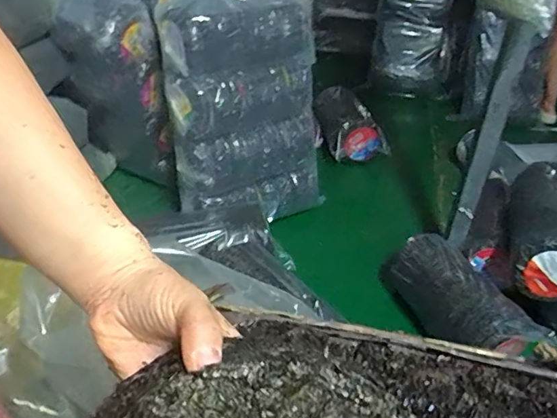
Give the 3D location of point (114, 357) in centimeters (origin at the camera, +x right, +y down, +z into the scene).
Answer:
(-10.4, 9.5, 33.2)

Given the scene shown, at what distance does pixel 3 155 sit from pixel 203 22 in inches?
43.92

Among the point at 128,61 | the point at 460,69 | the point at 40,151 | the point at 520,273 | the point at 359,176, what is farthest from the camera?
the point at 460,69

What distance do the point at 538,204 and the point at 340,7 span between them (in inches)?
70.76

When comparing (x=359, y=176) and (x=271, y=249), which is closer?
(x=271, y=249)

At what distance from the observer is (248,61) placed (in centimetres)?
146.0

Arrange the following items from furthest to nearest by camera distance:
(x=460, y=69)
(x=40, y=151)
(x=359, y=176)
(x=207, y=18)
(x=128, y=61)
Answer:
(x=460, y=69) → (x=359, y=176) → (x=128, y=61) → (x=207, y=18) → (x=40, y=151)

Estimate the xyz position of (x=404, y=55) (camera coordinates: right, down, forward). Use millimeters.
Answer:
(648, -793, 2553)

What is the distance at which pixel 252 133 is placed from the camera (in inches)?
62.14

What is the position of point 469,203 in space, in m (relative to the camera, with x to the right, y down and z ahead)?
(0.552, -0.015, 1.417)

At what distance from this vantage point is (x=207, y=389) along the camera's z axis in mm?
257

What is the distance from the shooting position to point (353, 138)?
200.8 centimetres

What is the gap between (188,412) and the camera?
0.839 feet

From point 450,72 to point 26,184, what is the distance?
2532mm

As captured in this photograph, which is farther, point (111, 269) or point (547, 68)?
point (547, 68)

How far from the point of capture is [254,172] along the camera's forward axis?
1.627 meters

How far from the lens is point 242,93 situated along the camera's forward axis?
149.3 cm

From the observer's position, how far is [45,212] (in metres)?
0.334

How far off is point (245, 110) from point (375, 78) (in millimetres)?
1537

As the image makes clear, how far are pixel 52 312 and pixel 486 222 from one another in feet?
3.847

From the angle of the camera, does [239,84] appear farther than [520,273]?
Yes

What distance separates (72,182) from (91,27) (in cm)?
128.1

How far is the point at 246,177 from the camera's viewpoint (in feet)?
5.300
